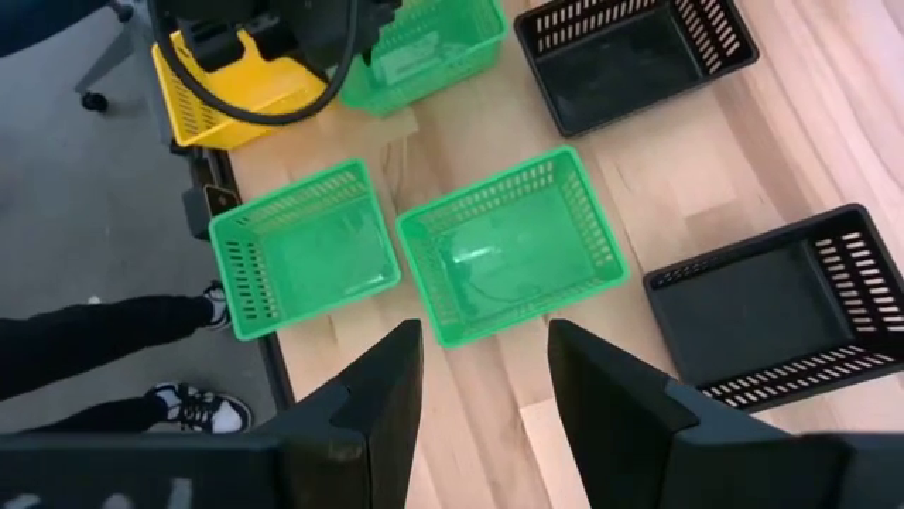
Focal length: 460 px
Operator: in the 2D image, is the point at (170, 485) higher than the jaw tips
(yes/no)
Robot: No.
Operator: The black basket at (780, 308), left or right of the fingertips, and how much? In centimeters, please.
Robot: right 25.3
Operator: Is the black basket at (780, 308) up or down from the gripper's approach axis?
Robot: down
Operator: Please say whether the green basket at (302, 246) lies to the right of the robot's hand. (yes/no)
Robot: No.
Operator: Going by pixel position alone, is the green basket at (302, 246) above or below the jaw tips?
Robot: Above.
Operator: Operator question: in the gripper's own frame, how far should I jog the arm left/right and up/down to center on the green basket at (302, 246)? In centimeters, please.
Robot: left 15.0, down 8.8
